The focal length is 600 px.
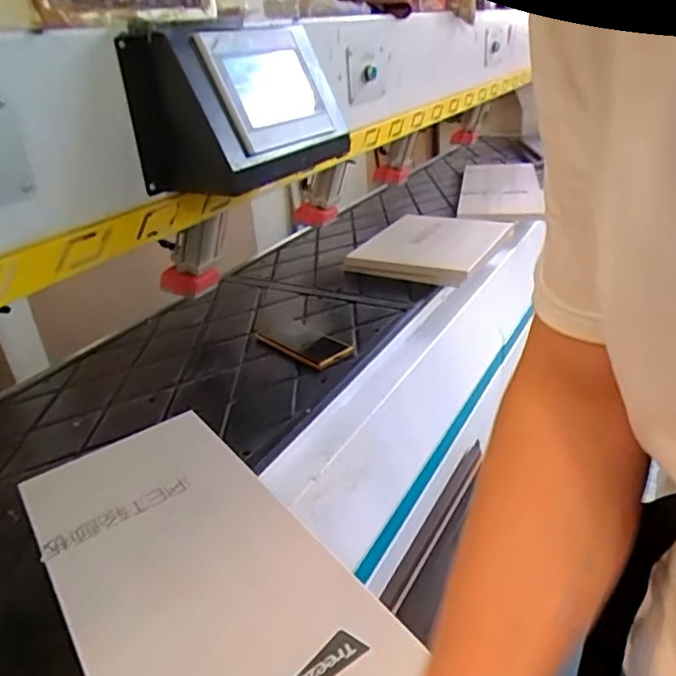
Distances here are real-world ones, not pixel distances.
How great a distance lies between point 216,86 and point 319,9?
0.484 meters

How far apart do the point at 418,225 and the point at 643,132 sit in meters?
1.207

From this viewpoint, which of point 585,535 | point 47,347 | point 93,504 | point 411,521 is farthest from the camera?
point 47,347

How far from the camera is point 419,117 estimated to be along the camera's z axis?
4.652ft

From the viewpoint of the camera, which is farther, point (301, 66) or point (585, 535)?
point (301, 66)

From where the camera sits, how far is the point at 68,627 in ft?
1.670

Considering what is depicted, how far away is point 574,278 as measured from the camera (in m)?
0.317

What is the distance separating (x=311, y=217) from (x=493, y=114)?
1.531 meters

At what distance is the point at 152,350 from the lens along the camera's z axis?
1014 millimetres

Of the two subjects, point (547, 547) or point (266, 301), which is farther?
point (266, 301)

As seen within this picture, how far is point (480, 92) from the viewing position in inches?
71.25

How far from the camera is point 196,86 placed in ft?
2.253

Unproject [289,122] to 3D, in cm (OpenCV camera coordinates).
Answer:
(-6.4, -28.9, 80.3)

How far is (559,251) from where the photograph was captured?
1.076 ft

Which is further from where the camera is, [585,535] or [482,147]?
[482,147]

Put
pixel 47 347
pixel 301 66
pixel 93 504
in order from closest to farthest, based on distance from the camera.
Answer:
1. pixel 93 504
2. pixel 301 66
3. pixel 47 347

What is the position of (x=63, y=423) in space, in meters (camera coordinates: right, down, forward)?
(-0.373, 0.116, 0.815)

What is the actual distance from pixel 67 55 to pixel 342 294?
63.5 centimetres

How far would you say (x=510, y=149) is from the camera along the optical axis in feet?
7.228

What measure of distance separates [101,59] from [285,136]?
233 millimetres

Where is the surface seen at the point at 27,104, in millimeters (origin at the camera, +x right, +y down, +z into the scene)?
(-323, -243, 622)

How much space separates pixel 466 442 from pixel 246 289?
0.528m

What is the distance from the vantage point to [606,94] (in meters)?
0.255
